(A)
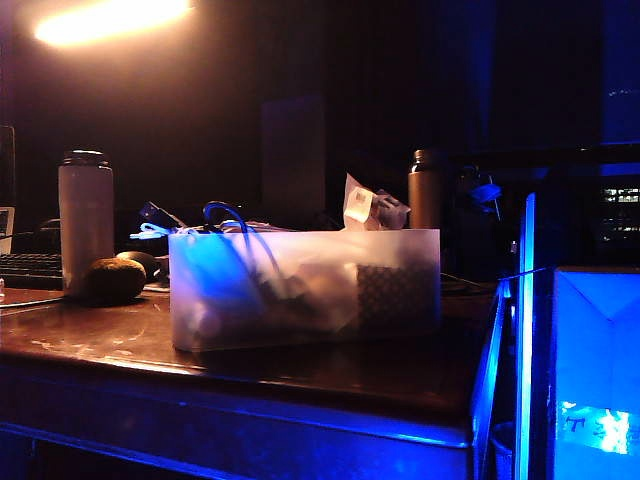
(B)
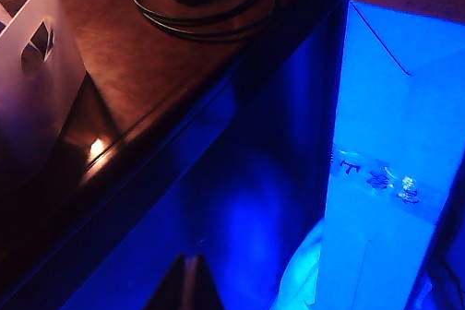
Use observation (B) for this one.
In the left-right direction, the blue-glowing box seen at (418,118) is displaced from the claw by 16.8 centimeters to the right.
